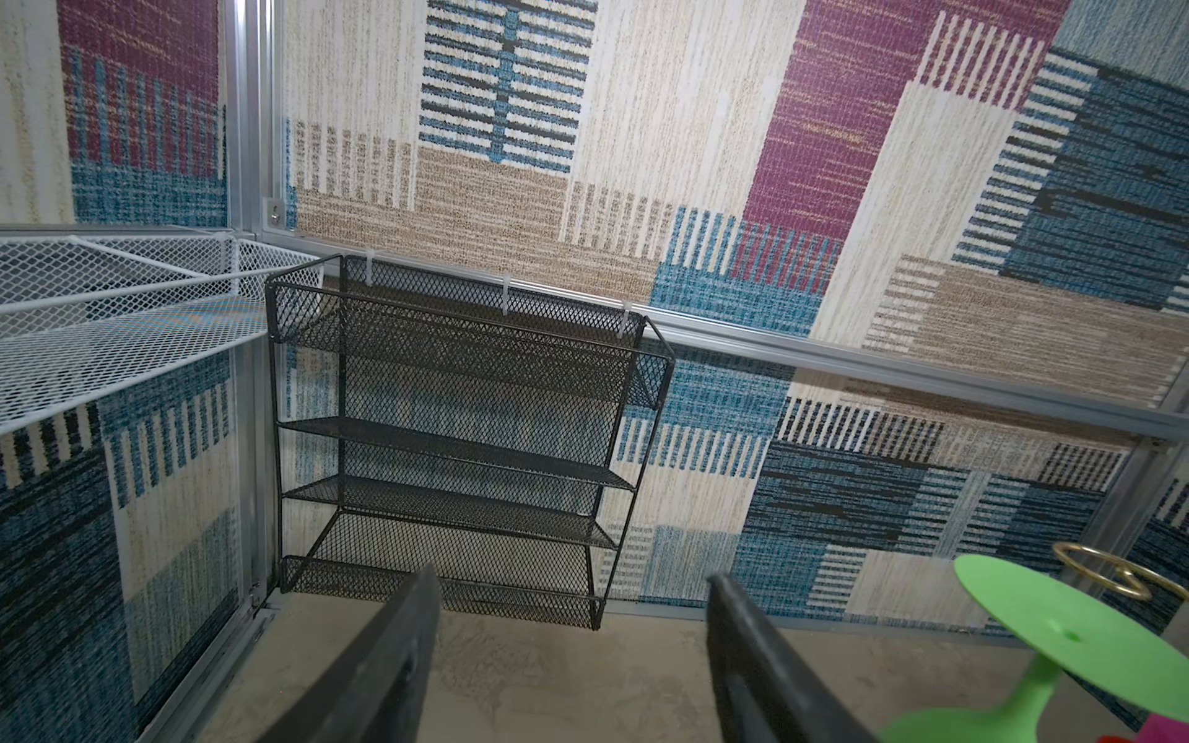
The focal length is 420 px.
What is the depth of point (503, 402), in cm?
51.6
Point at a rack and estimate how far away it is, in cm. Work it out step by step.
Pixel: (435, 398)
Endpoints: (278, 417), (612, 459)
Apparent size = √((612 - 278)² + (459 - 417)²) = 337 px
True size ≈ 40.7 cm
Depth = focal length · true size / apparent size = 420 · 40.7 / 337 = 50.7 cm
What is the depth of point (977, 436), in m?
0.601
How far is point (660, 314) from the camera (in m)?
0.457
